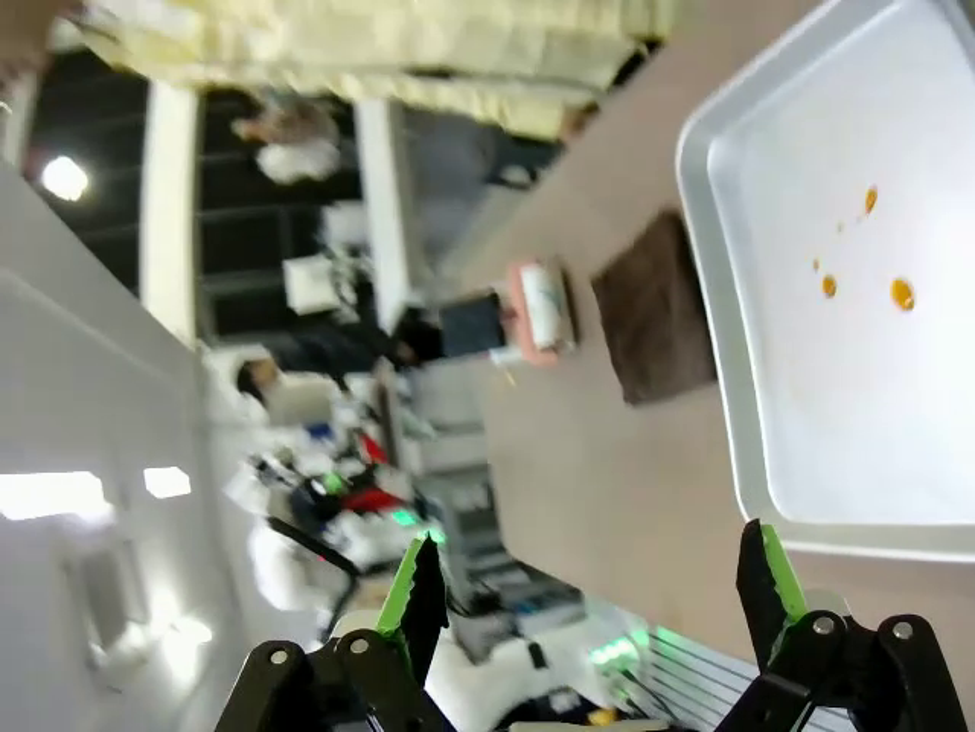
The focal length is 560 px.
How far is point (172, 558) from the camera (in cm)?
367.8
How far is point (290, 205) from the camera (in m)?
5.903
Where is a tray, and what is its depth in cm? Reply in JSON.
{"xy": [847, 388], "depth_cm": 33.0}
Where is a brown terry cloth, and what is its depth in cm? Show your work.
Location: (648, 293)
Endpoints: (635, 241), (671, 396)
Size in pixels = √((671 − 635)² + (396 − 241)²) = 159 px
Actual size ≈ 16.1 cm
Depth = focal length × actual size / size in pixels = 560 × 16.1 / 159 = 56.7 cm
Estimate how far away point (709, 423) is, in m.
0.486
